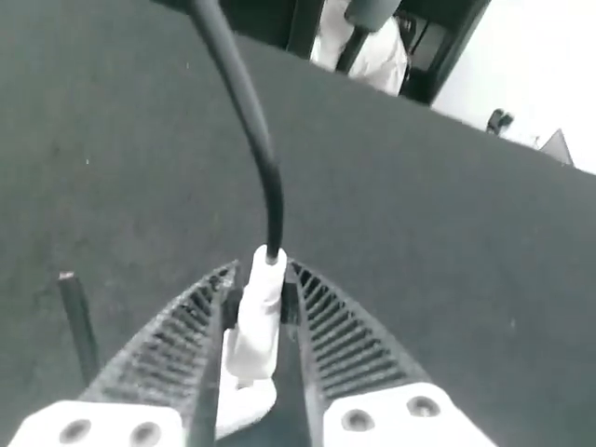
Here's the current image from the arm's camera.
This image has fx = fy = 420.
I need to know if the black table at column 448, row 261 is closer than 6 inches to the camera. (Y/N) N
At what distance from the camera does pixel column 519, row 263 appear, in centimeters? Approximately 23.4 centimeters
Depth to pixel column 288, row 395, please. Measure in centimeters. Approximately 15.6 centimeters
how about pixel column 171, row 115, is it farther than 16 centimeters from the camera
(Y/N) Y
